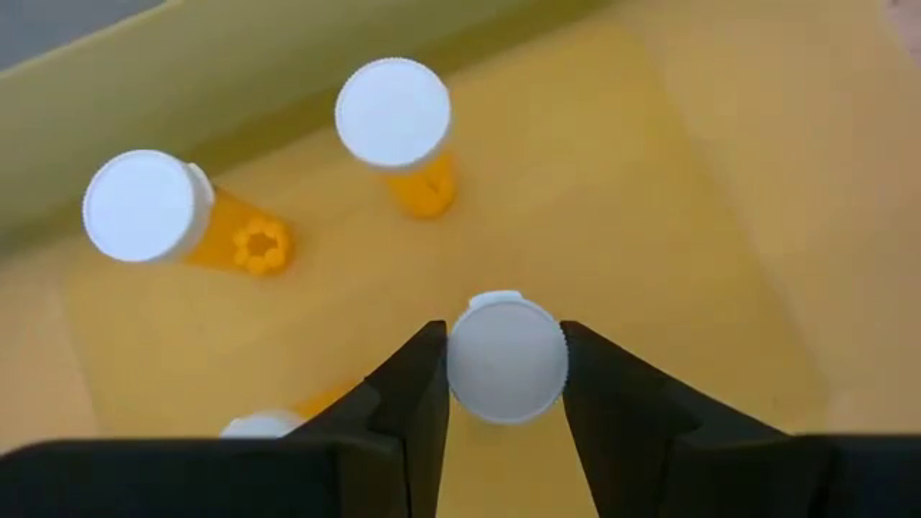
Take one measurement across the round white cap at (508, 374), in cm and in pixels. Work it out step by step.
Actual size ≈ 2.7 cm
Opposite edges: (508, 291), (508, 423)
Apparent size = 423 - 291 = 132 px
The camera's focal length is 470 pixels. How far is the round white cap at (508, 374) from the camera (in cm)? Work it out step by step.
Depth = focal length * actual size / apparent size = 470 * 2.7 / 132 = 9.6 cm
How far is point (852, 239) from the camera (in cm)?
15.6
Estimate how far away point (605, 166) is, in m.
0.162
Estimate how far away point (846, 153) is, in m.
0.159
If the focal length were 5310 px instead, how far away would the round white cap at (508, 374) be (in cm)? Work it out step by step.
Depth = focal length * actual size / apparent size = 5310 * 2.7 / 132 = 108.6 cm
